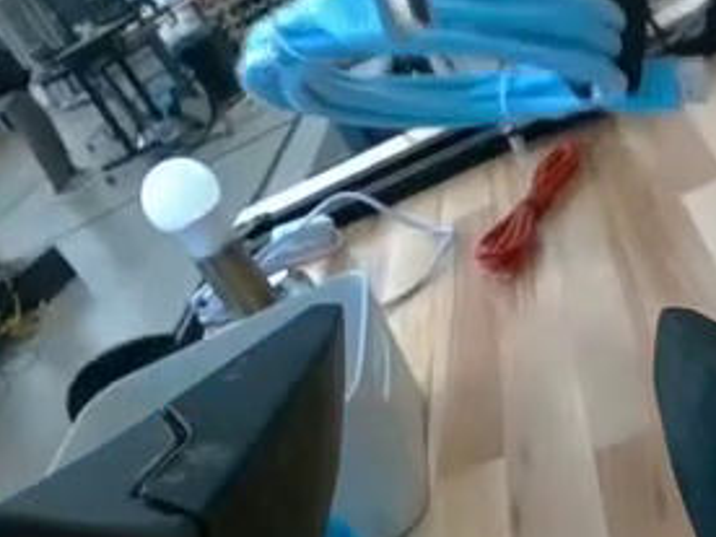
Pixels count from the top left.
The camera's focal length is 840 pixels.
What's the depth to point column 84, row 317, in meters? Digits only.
4.13
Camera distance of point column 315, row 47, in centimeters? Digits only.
26
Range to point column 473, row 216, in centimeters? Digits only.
67
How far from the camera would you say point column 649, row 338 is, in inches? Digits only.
17
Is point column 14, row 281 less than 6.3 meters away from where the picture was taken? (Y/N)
Y
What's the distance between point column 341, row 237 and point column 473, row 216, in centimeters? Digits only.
14
